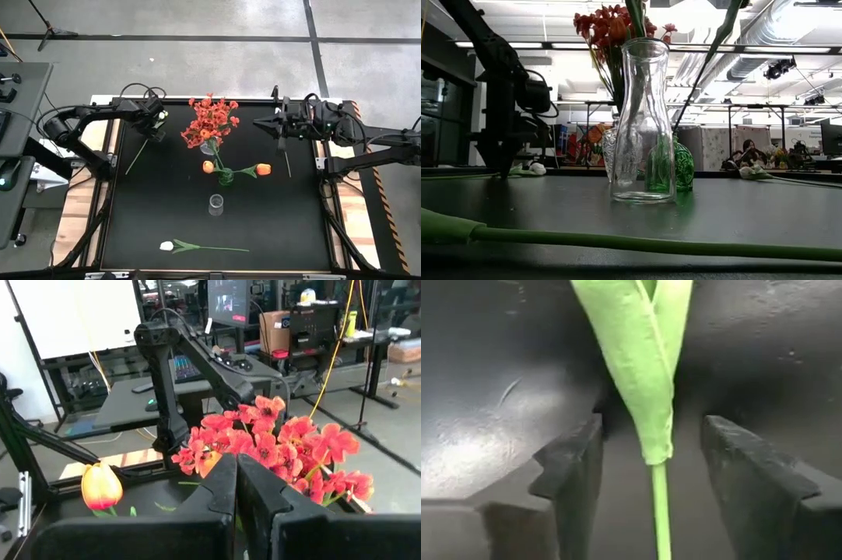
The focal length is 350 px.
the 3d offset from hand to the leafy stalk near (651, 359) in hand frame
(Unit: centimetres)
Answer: 0.4cm left, 2.7cm up, 1.0cm back
